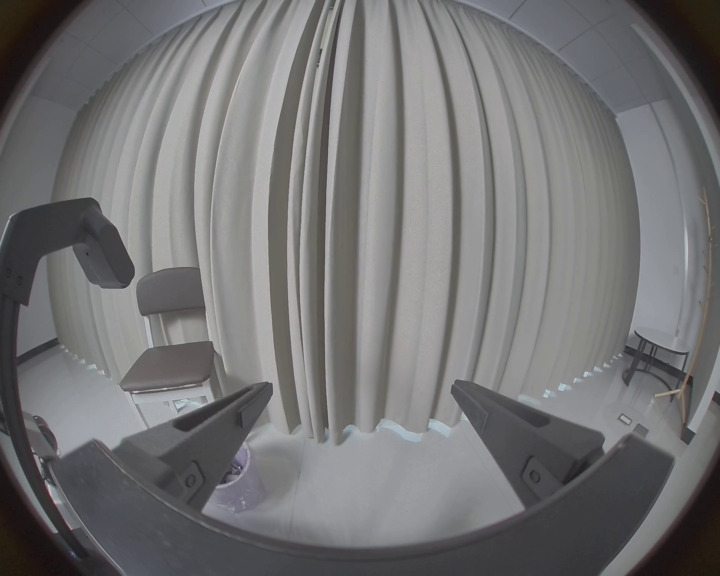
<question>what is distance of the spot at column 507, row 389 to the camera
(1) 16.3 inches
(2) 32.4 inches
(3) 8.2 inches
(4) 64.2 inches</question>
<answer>2</answer>
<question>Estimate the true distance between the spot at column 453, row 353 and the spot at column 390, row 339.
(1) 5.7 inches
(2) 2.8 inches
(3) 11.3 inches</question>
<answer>3</answer>
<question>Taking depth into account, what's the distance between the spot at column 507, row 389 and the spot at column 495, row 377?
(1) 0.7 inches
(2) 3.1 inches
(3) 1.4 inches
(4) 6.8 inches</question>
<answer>4</answer>
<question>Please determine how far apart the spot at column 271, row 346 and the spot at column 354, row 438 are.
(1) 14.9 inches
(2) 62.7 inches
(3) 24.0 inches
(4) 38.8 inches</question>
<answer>3</answer>
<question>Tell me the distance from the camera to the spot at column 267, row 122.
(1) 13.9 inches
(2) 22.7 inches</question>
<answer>2</answer>
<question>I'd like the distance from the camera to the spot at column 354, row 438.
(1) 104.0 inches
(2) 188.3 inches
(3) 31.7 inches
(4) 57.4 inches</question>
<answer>3</answer>
